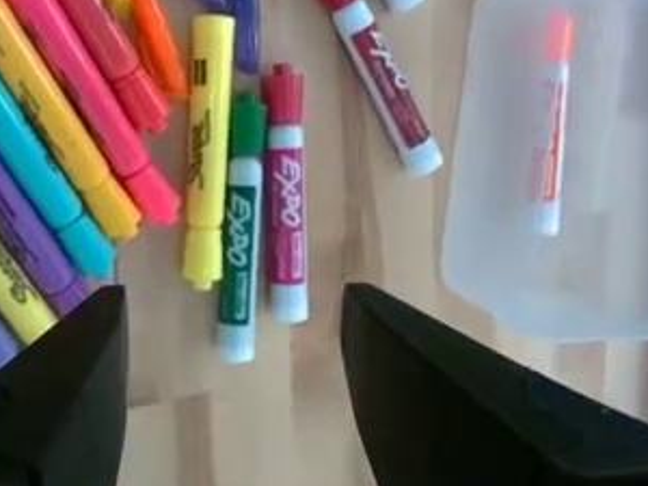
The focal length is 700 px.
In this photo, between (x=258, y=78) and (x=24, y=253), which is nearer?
(x=24, y=253)

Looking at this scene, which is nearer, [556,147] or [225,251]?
[225,251]

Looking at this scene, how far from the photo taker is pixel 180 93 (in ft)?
0.971

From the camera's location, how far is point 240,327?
32.4cm

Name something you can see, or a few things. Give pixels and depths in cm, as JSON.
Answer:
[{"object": "red-orange marker", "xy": [556, 122], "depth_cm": 40.1}]

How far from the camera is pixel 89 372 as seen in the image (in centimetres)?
7.3

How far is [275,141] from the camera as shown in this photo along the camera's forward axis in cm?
32.0

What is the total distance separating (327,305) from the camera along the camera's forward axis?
1.199 ft

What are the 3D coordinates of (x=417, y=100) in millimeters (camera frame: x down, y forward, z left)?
(-74, 373, -46)

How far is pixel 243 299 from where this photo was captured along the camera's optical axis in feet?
1.055

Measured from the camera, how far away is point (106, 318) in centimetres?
8.9

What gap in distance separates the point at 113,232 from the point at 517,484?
24.3 cm

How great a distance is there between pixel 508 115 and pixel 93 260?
9.38 inches

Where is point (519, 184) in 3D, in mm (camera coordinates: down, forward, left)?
(-33, 411, -103)

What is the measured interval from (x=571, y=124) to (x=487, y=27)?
0.081m

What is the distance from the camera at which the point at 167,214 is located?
29.8 cm

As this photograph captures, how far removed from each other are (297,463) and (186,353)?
90 millimetres

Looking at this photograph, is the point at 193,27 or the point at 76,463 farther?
the point at 193,27
